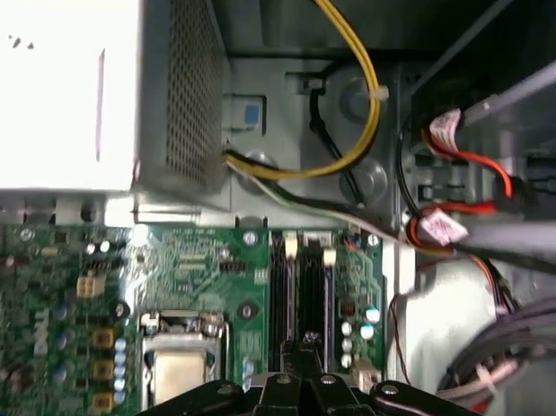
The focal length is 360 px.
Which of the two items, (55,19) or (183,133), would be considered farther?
(183,133)

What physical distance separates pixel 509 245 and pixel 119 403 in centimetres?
21.4

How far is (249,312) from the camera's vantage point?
0.209 m

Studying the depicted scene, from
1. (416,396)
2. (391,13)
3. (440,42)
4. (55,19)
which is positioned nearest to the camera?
(55,19)

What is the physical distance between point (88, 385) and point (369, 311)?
0.560 ft

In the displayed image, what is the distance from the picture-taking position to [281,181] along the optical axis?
223 millimetres

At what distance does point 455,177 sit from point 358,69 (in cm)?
9.1

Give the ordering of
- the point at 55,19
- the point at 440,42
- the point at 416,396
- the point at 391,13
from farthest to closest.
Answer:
the point at 440,42 > the point at 391,13 > the point at 416,396 > the point at 55,19

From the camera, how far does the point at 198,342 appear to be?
20.3cm

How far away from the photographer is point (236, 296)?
21.0cm

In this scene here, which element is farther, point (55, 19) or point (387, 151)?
point (387, 151)

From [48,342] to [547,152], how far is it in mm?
315

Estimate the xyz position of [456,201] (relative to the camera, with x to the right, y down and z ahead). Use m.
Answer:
(0.110, -0.004, 0.217)

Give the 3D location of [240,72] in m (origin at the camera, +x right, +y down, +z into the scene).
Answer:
(-0.024, -0.087, 0.228)

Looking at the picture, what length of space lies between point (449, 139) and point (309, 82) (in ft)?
0.326

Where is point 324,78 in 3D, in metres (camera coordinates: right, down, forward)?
(0.030, -0.082, 0.226)

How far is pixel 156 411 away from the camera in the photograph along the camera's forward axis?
0.087 m

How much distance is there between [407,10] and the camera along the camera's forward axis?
171mm

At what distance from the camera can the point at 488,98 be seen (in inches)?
5.56

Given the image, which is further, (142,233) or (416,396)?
(142,233)

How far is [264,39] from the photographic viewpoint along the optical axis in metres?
0.208

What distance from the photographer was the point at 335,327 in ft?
0.659

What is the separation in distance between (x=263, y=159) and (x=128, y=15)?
0.510ft
